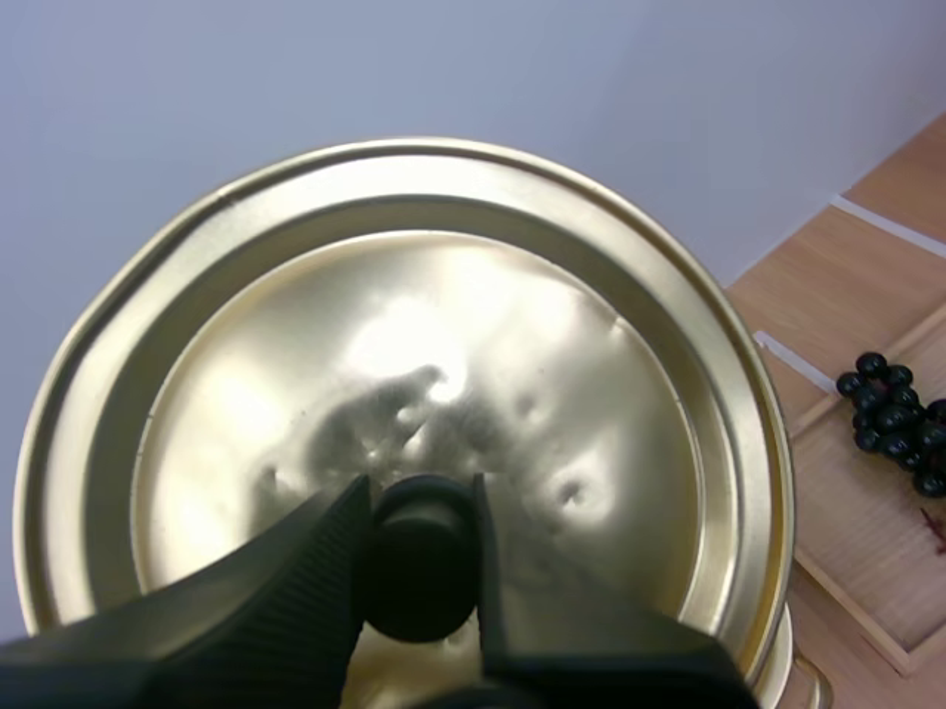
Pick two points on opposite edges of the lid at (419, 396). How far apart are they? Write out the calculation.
Real span ≈ 17.9 cm
Edges: (49, 371), (780, 422)
Span in pixels = √((780 - 49)² + (422 - 371)²) = 733 px
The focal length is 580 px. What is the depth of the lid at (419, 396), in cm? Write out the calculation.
Depth = focal length · real span / span in pixels = 580 · 17.9 / 733 = 14.2 cm
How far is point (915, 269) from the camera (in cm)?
42.3
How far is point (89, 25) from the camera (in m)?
0.201
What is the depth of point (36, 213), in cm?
22.9
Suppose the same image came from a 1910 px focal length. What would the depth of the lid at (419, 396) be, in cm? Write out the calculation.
Depth = focal length · real span / span in pixels = 1910 · 17.9 / 733 = 46.6 cm
